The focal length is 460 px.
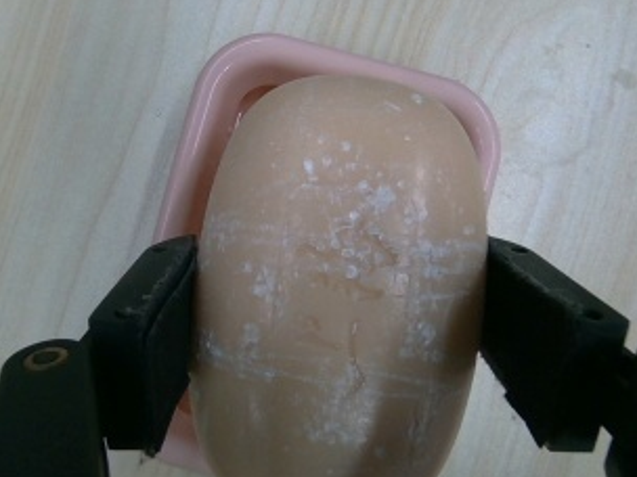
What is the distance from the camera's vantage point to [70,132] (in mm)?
150

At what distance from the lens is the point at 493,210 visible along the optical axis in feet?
0.52

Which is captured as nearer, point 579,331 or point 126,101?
point 579,331

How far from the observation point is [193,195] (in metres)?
0.13

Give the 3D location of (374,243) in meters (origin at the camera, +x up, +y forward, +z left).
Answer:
(-0.001, 0.075, -0.009)

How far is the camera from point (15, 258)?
15.1cm

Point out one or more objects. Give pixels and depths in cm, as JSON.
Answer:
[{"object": "pink soap dish", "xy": [269, 59], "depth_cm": 12.3}]

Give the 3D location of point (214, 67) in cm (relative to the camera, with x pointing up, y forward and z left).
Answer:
(4.6, 12.2, 2.8)

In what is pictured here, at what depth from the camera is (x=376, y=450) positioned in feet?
0.24

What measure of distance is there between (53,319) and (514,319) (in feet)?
0.47

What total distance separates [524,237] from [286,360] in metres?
0.11

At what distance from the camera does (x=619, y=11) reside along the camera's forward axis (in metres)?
0.16

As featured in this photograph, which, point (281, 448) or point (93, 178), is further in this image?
point (93, 178)

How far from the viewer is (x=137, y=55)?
0.494 feet

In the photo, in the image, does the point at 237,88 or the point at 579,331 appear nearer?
the point at 579,331

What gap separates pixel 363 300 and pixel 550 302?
0.097 ft

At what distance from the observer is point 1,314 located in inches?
5.95

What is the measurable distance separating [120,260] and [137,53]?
0.07 m
